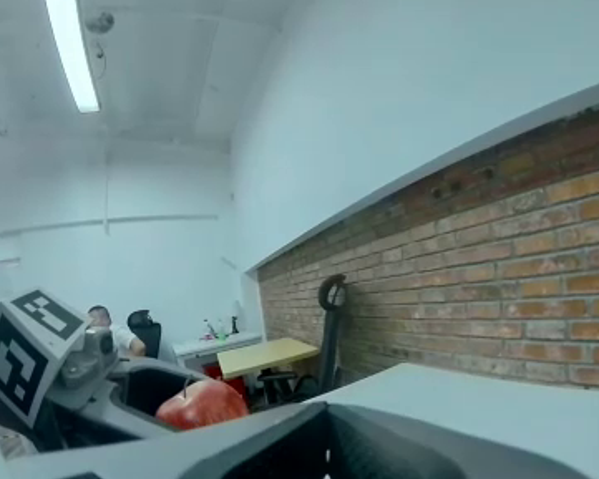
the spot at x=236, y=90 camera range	98.1 in
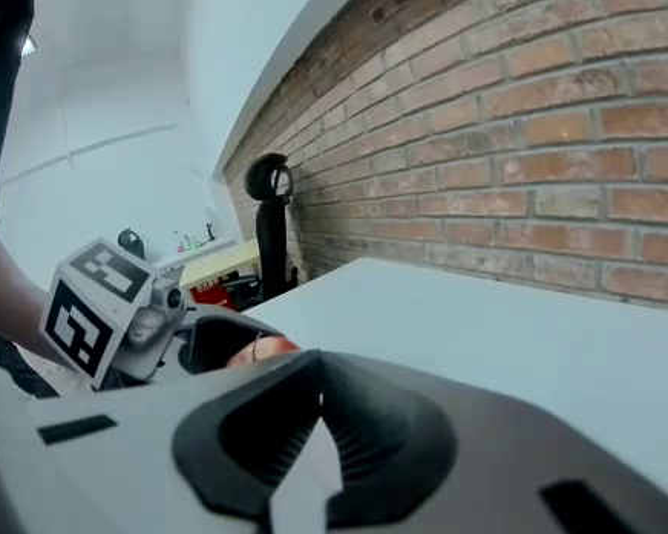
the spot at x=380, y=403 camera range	3.1 in
